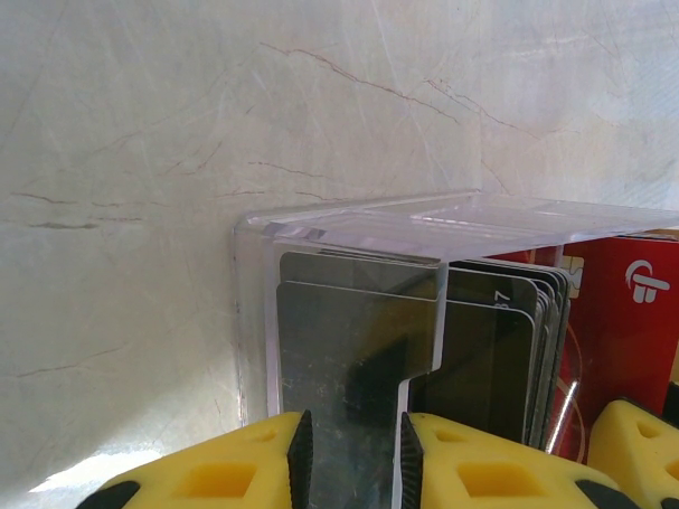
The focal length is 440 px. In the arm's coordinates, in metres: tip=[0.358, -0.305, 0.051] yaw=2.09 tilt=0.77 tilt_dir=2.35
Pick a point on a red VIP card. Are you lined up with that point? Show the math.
Red VIP card: at (630, 280)
Spot straight below the gripper: (344, 428)
Gap right in the image ≈ 0.060 m
Gap up in the image ≈ 0.029 m
Image right, in the arm's axes = (cos(yaw), sin(yaw)) = (cos(2.09), sin(2.09)) = (-0.496, 0.868)
Image up, in the arm's axes = (-sin(yaw), cos(yaw)) = (-0.868, -0.496)
Move = gap right · image right + gap up · image up = 0.060 · (-0.496, 0.868) + 0.029 · (-0.868, -0.496) = (-0.055, 0.038) m
New position = tip + move = (0.358, -0.305) + (-0.055, 0.038) = (0.303, -0.267) m
Distance to move = √((-0.055)² + 0.038²) = 0.067 m
Lined up (within 0.02 m)? 0.067 ≥ 0.02, so no
